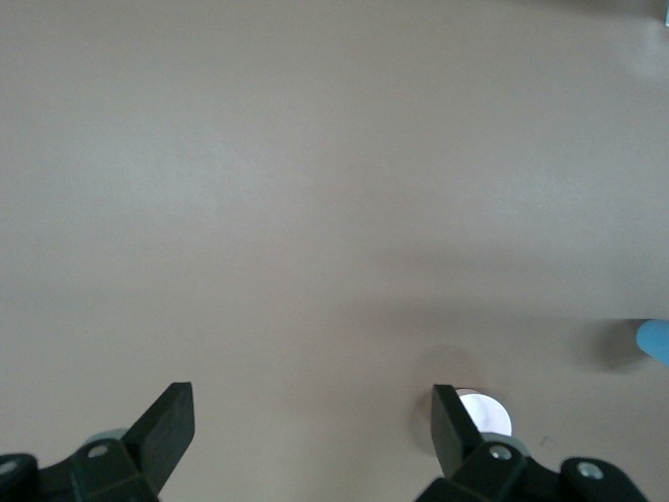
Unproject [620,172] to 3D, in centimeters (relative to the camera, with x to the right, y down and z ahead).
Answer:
(43.0, -12.7, 61.0)

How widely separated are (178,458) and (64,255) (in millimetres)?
580

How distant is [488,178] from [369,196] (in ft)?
0.594

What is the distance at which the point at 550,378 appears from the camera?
0.638 metres

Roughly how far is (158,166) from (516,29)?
1.835 ft

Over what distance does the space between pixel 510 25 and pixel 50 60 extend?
0.660m

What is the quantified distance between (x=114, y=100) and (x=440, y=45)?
0.477 m

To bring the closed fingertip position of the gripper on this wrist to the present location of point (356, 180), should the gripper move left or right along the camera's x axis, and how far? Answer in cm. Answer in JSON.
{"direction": "right", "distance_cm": 3.9}

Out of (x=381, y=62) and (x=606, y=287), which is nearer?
(x=381, y=62)

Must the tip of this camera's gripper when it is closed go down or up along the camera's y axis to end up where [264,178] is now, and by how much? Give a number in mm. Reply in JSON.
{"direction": "up", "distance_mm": 175}

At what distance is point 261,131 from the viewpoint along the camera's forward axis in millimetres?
587

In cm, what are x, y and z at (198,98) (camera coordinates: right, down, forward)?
(-20.1, -22.5, 58.0)

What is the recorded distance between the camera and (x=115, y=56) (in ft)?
1.871

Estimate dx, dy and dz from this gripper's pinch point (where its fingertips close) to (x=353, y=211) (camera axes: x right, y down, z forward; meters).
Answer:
(0.034, -0.127, 0.438)

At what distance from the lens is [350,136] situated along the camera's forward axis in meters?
0.592

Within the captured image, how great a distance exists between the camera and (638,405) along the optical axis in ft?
2.125

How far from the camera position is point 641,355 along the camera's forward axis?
0.640 meters

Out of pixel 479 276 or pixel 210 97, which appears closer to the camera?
pixel 210 97

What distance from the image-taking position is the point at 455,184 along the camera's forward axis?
1.981 feet

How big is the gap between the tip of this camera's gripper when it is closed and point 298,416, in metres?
0.505

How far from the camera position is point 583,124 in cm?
60.2

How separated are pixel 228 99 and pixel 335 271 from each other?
293 millimetres

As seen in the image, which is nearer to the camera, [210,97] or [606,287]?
[210,97]

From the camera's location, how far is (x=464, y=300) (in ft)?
2.038

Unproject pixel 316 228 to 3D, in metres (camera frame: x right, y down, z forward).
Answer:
(-0.032, -0.040, 0.603)
